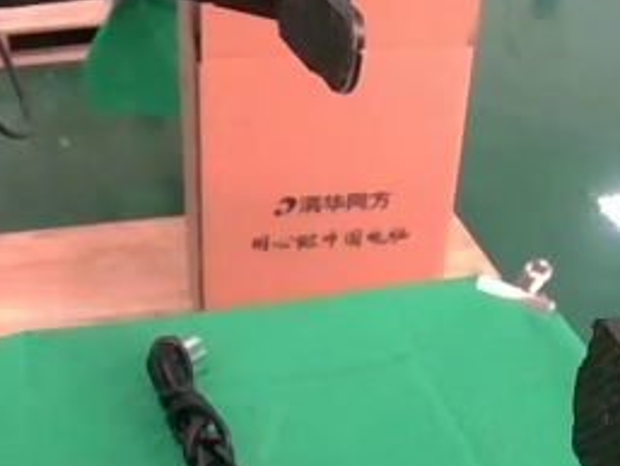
### Tell me how far into the scene the spot at pixel <367, 160> sits, measured from the camera. (in feet) Leave out the unit.
5.3

### The spot at pixel <430, 27> — depth? (in feet) Leave out the unit.
5.0

### In this picture, how far from the camera is the spot at pixel <613, 288>? (in feet) Leave out the unit.
7.1

